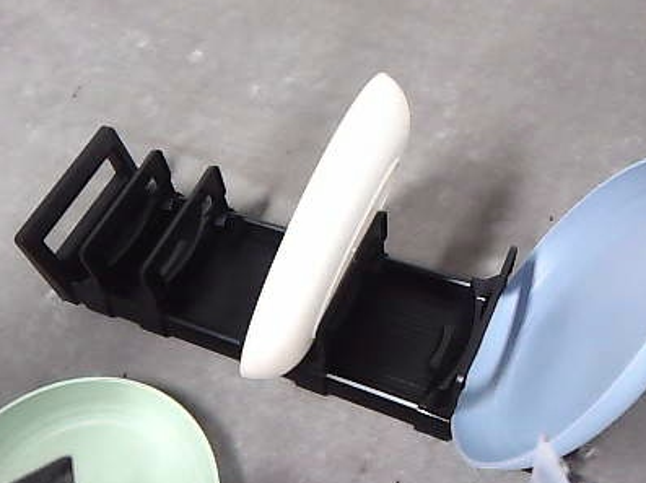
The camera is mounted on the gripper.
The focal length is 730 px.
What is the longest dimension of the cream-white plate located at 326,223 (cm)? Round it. Approx. 18 centimeters
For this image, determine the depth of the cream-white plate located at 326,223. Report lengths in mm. Approx. 356 millimeters
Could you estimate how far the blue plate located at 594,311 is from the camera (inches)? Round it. Approx. 16 inches
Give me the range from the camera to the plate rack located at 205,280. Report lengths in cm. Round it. Approx. 57 centimeters
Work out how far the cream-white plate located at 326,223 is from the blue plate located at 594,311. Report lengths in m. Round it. Approx. 0.17 meters
